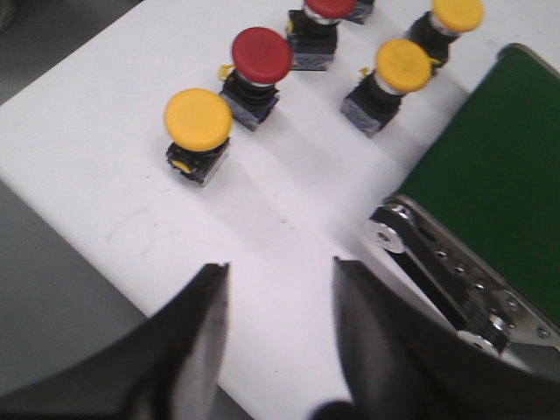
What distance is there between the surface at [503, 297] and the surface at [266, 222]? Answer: 15.9 cm
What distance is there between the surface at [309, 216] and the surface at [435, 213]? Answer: 9.3 cm
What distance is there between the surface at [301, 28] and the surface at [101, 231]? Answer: 20.0 cm
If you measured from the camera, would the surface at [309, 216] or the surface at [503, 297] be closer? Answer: the surface at [503, 297]
